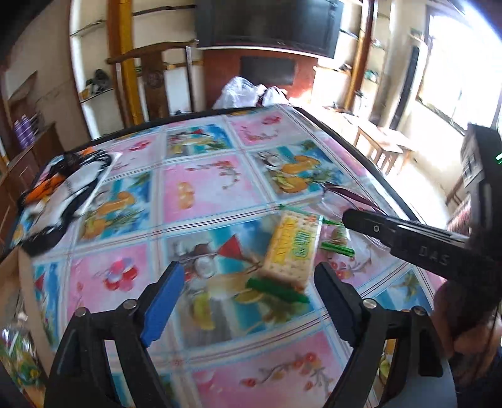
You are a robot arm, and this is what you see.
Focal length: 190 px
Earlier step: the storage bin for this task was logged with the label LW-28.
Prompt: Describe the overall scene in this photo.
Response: A table with a colourful patchwork-style cover printed with fruit and flowers fills the middle of a bright home interior. A few items rest on it, including a small packaged snack and a bundle of dark cloth. Behind it are a wooden chair, a television and a sunlit window.

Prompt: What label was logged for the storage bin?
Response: The storage bin was logged with the label LW-28.

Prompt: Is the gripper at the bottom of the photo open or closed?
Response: It is open.

